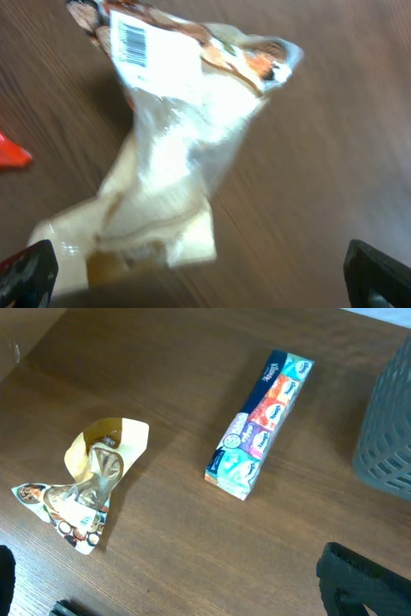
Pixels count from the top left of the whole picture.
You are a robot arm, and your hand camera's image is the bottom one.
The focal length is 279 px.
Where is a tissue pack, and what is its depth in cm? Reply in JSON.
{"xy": [260, 423], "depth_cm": 42.8}
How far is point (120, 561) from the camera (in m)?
0.417
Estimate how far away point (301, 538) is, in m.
0.417
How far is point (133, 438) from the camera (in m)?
0.446
